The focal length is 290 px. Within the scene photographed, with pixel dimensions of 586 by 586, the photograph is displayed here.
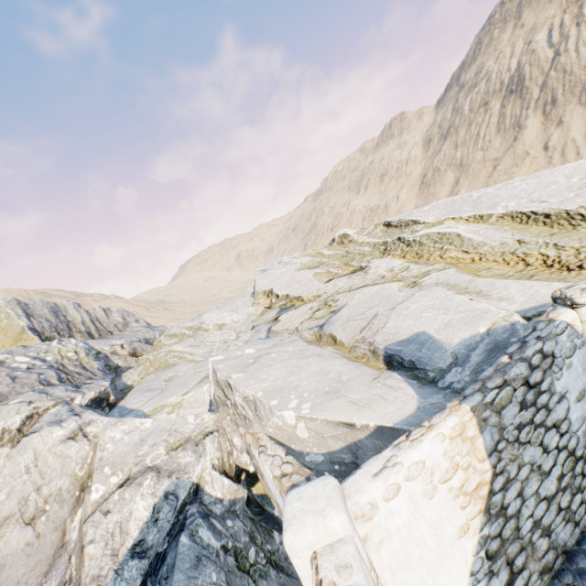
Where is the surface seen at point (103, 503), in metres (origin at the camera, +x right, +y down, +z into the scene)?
(-3.61, 4.01, 5.60)

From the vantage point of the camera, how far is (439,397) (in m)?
5.29

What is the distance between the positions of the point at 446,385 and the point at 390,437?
151 centimetres

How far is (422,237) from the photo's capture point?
11.7 metres

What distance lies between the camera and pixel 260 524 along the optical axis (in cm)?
645

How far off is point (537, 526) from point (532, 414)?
1574mm

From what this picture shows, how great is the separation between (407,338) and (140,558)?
6.43 metres

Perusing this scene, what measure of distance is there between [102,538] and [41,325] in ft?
58.3

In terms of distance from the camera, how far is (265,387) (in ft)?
20.5

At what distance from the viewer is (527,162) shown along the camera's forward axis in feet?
117

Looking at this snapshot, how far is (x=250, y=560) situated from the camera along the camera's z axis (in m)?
5.23

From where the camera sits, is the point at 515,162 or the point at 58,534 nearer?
the point at 58,534

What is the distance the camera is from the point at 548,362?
4719 millimetres

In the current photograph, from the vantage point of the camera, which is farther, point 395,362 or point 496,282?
point 496,282

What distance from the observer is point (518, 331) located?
5.41m

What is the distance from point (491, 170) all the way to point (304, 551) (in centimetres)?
5063

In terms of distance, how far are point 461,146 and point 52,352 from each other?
2423 inches

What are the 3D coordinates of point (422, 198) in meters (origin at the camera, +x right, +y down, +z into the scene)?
(23.85, -17.45, 53.94)

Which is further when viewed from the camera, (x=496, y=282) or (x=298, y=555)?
(x=496, y=282)

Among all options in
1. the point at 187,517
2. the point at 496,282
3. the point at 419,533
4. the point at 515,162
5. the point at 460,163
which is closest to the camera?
the point at 419,533

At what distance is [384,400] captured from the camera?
5.41 meters

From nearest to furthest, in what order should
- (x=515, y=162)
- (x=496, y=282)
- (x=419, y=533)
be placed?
1. (x=419, y=533)
2. (x=496, y=282)
3. (x=515, y=162)

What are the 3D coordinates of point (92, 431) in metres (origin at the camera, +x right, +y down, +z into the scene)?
(-4.70, 3.26, 6.88)
